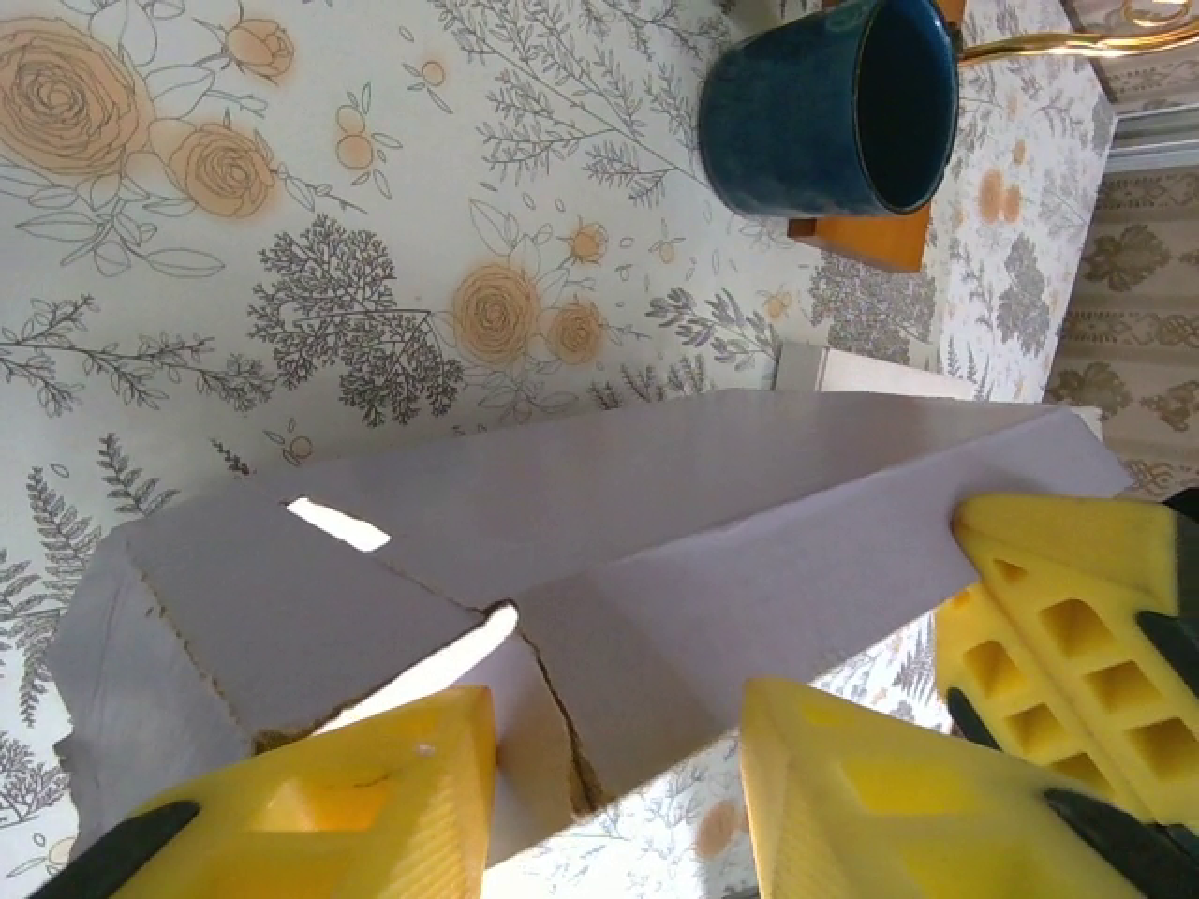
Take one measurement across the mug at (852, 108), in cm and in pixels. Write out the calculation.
Physical size: about 11.7 cm
Edges: (699, 108), (956, 108)
Size in the image = 956 - 699 = 257 px
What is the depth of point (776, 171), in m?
0.321
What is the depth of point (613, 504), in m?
0.142
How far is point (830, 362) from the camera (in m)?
0.397
